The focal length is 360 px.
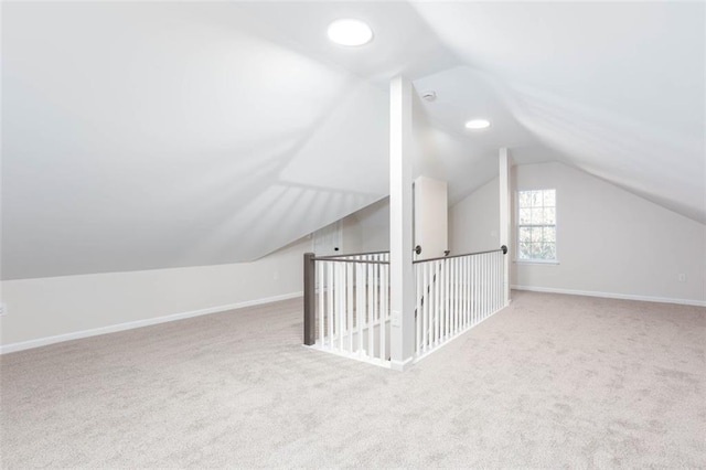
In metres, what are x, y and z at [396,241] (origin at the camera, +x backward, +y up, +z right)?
(-2.96, -0.05, 0.36)

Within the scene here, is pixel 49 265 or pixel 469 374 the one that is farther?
pixel 49 265

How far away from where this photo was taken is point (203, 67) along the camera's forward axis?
2.25 metres

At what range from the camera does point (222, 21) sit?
203 centimetres

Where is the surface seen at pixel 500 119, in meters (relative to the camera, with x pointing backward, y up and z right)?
(-4.05, 1.29, 1.65)

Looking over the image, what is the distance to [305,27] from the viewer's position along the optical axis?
86.0 inches

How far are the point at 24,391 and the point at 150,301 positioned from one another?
1855 millimetres

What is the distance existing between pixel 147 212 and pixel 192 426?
201 centimetres

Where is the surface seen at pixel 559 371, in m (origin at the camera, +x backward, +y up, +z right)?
(-2.86, -1.08, 1.63)

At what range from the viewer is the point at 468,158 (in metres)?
5.66

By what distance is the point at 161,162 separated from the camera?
279 cm

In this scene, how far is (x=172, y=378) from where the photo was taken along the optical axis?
2756mm

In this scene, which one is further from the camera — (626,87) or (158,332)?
(158,332)

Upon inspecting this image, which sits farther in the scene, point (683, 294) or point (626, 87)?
point (683, 294)

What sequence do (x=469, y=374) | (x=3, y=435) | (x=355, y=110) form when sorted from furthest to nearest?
(x=355, y=110)
(x=469, y=374)
(x=3, y=435)

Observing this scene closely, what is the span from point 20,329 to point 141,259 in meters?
1.20

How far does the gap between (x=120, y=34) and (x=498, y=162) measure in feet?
18.6

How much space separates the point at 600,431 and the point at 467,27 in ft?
7.60

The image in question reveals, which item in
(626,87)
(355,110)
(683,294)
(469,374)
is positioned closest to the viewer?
(626,87)

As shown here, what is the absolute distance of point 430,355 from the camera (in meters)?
3.25

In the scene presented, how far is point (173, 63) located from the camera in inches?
83.8

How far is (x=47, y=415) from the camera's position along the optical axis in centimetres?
223

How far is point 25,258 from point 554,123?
4786mm
